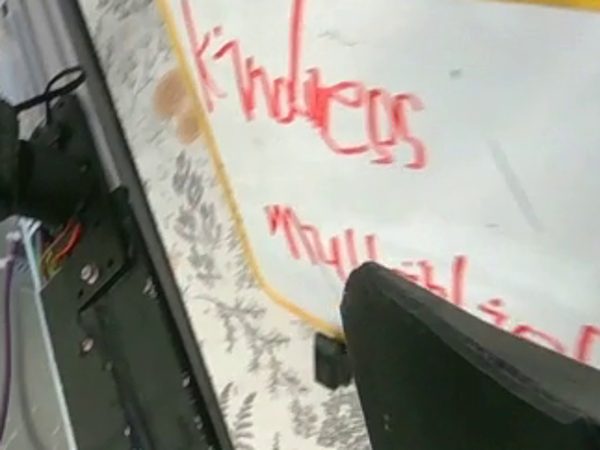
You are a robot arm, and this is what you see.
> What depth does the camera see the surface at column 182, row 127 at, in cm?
about 59.5 centimeters
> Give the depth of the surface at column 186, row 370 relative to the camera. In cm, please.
about 53.9 centimeters
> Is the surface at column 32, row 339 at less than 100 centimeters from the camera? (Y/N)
Y
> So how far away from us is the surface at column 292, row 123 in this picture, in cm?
about 35.0 centimeters
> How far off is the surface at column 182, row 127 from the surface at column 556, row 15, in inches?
about 15.6 inches
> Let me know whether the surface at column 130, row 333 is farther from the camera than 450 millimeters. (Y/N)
Y
